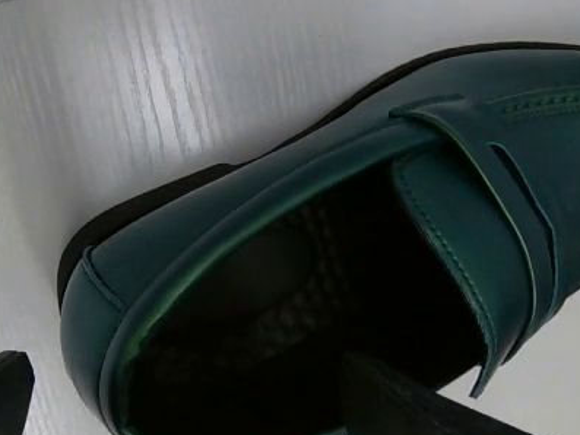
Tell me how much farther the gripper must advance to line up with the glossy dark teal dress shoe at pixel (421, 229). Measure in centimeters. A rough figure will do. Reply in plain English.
It's 4cm.
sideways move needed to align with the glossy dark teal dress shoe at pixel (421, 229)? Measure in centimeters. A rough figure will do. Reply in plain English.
Approximately 7cm right.
